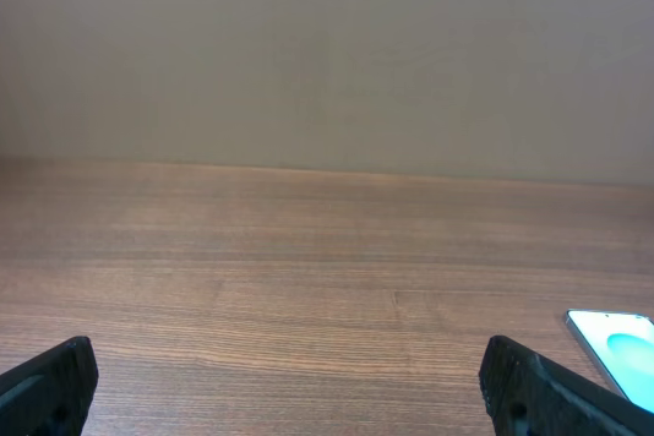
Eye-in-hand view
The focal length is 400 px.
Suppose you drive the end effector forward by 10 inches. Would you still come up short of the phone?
no

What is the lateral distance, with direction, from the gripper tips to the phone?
10.7 inches right

